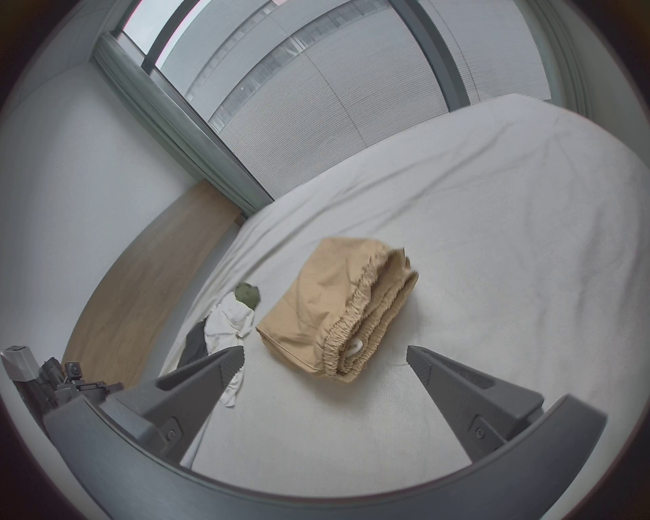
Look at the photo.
What's the spatial distance between point column 303, row 251 and point column 332, row 338? [centimeters]
My estimate is 32.2 centimetres.
Give an estimate of the distance between point column 342, row 247 and point column 354, row 129. [centimeters]
I'd say 92.4 centimetres.
In this picture, how far from the camera is point column 354, row 129? [centimeters]
I'd say 86.1 centimetres.
Work out how far point column 342, row 247 is from the camera's viewpoint. [centimeters]
Around 32.4 centimetres.
Estimate depth: point column 332, row 338. [centimeters]
About 17.8 centimetres from the camera.
Looking at this photo, what's the depth of point column 303, row 251? [centimeters]
Close to 47.4 centimetres.
What is the depth value of point column 387, row 186? [centimeters]
43.4 centimetres or so.
